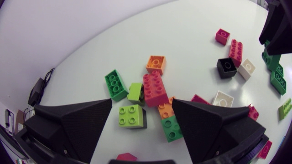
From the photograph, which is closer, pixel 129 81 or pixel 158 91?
pixel 158 91

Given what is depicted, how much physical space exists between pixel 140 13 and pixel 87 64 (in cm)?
32.0

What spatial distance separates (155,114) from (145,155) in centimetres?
7.4

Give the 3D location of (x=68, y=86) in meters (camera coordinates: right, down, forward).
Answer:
(-0.261, 0.044, 0.308)

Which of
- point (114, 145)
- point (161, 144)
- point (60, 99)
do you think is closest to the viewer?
point (161, 144)

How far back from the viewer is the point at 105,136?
0.553 feet

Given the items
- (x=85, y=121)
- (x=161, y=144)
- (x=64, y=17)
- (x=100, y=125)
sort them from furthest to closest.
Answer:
(x=64, y=17) → (x=161, y=144) → (x=100, y=125) → (x=85, y=121)

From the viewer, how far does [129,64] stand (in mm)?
251

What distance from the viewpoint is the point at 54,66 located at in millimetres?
496

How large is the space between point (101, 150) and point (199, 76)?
0.236m

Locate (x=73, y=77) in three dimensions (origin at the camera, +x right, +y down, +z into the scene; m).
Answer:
(-0.255, 0.011, 0.329)

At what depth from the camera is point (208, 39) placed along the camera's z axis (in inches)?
8.17

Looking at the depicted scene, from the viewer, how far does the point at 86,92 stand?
0.255 metres

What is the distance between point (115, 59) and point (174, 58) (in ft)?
0.519

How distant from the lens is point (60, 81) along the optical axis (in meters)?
0.362

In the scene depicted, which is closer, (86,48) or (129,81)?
(129,81)

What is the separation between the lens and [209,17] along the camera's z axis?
0.251m

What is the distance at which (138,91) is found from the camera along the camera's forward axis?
0.165m

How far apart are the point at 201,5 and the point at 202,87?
0.382 metres

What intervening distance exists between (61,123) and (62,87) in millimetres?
396

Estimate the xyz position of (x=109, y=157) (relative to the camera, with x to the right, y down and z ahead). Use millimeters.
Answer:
(-60, 155, 140)

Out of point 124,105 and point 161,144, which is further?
point 124,105

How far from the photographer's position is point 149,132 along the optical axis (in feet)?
0.491
